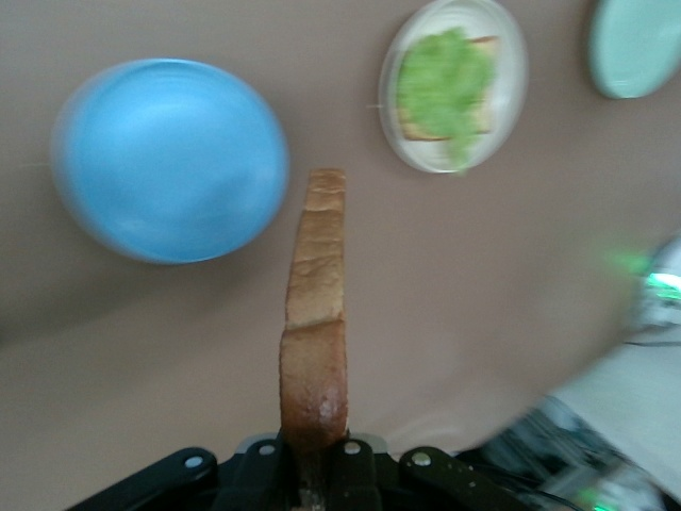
Compute the depth of pixel (474, 310) in camera coordinates. Round it. 28in
What's the distance to pixel (432, 37) from the camera position? Round it. 19in
Say the depth of pixel (54, 428). Round it. 19in
How far away does pixel (319, 361) sit from the point where this was shot? Round it. 5in
checking depth order, pixel (397, 348) or pixel (651, 416) nearer the camera? pixel (397, 348)
Range to pixel (262, 385)? Round it. 23in
Using depth, how far is pixel (262, 385) from pixel (432, 37)? Round it. 20in
